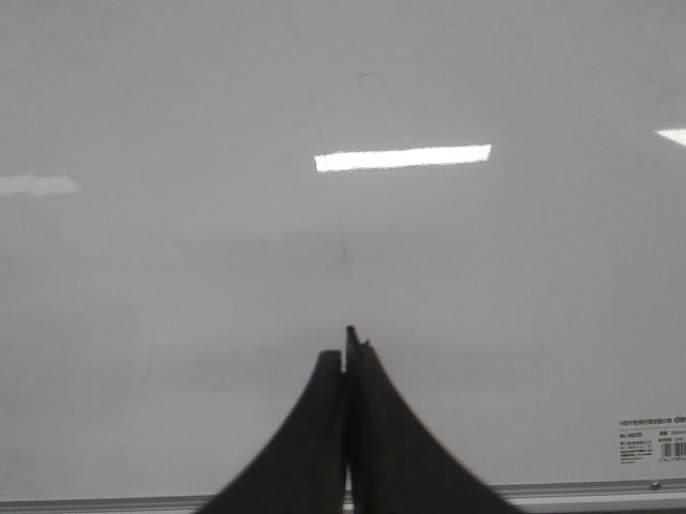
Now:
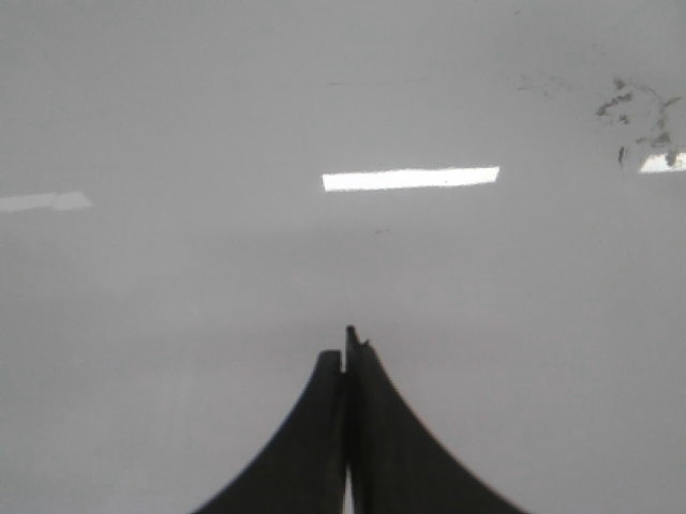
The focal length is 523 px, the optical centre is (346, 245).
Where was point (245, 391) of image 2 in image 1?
[208, 263]
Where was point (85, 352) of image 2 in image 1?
[22, 223]
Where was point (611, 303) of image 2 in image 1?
[629, 150]
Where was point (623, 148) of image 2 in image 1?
out of view
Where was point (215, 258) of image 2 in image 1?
[170, 109]
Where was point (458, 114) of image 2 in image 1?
out of view
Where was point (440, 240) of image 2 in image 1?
[431, 81]
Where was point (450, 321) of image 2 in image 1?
[443, 176]
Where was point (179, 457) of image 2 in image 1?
[133, 343]
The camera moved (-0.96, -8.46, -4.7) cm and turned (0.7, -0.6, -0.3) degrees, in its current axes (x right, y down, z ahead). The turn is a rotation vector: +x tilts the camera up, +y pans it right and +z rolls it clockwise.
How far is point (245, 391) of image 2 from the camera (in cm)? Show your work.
Match in image 1: (208, 263)
Lens distortion: small
Corrected for the turn = (208, 263) rotated by (-0.7, 0.6, 0.3) degrees = (214, 269)
Disparity in y = 269 - 391 = -122 px
Pixels from centre = 269 - 245 = 24 px
Depth = (focal length * move down - pixels from centre * move ahead) / disparity = (523 * (-8.46) - 24 * (-4.7)) / (-122) = (-4424.58 - (-112.8)) / (-122) = -4311.78 / (-122) = 35.3 cm
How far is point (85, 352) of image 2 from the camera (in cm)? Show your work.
Match in image 1: (22, 223)
Lens distortion: small
Corrected for the turn = (22, 223) rotated by (-0.7, 0.6, 0.3) degrees = (30, 228)
Disparity in y = 228 - 352 = -124 px
Pixels from centre = 228 - 245 = -17 px
Depth = (focal length * move down - pixels from centre * move ahead) / disparity = (523 * (-8.46) - (-17) * (-4.7)) / (-124) = (-4424.58 - 79.9) / (-124) = -4504.48 / (-124) = 36.3 cm
